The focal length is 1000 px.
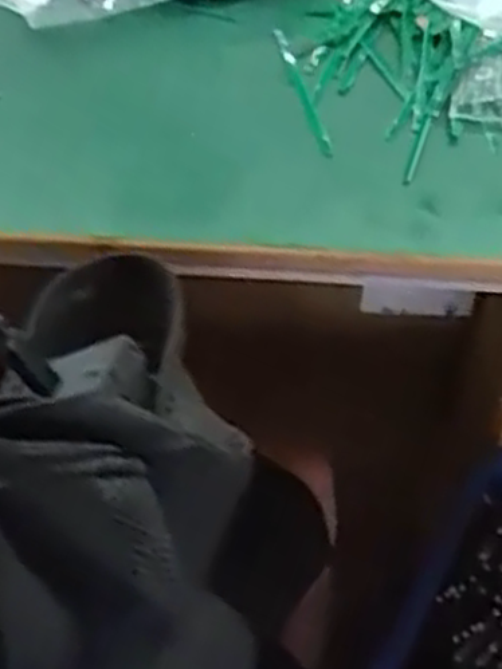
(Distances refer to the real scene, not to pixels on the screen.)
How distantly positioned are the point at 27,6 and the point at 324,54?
0.151 metres

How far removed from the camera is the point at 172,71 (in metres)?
0.500

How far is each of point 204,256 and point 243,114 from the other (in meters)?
0.088

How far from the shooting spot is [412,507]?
844mm

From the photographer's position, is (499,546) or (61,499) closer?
(61,499)

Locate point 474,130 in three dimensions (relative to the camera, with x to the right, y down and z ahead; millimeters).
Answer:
(103, -94, 472)

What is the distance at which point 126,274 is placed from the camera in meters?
0.383

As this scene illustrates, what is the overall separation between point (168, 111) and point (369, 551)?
49.6 cm

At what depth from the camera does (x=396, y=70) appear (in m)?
0.501

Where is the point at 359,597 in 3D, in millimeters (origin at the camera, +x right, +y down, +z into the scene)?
(93, 227, 857)

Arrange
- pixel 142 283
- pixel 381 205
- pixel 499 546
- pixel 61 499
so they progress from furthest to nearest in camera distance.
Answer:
pixel 499 546, pixel 381 205, pixel 142 283, pixel 61 499

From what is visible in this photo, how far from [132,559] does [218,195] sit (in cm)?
21.9

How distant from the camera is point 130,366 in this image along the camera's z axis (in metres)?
0.336

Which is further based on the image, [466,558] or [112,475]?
[466,558]

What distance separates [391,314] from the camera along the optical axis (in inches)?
36.96

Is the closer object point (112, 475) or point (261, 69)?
point (112, 475)

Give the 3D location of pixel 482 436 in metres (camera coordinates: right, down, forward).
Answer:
(0.184, 0.082, 0.802)

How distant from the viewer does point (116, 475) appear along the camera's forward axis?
29.0 cm

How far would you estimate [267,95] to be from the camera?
0.488 m

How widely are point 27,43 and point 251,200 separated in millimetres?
142

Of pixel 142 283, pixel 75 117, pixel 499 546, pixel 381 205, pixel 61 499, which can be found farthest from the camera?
pixel 499 546

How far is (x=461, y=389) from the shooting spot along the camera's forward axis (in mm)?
801

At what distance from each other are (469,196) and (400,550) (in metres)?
0.467
